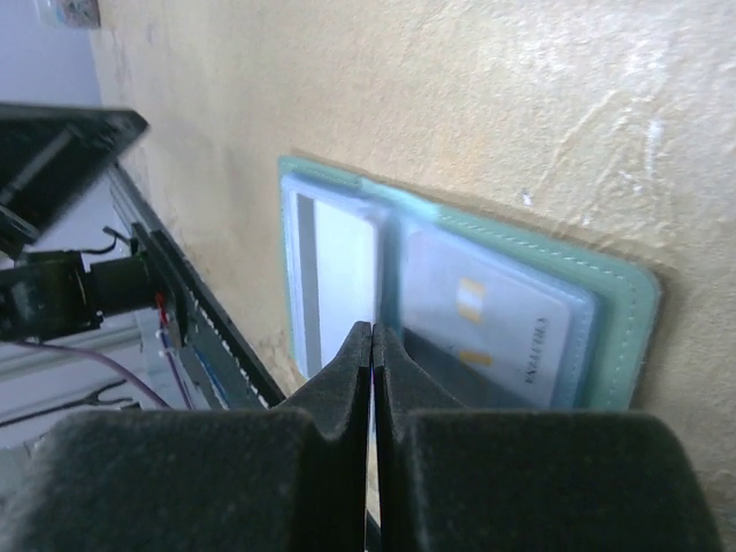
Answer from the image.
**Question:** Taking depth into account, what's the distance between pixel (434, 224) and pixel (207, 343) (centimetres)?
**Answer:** ~33.8 cm

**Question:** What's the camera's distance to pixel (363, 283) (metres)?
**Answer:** ~0.148 m

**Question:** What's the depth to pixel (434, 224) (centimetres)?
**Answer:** ~12.8 cm

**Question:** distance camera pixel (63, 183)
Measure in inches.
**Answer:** ~9.2 in

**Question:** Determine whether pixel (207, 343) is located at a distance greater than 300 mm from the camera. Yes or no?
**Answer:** yes

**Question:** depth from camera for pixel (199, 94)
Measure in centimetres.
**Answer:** ~28.0 cm

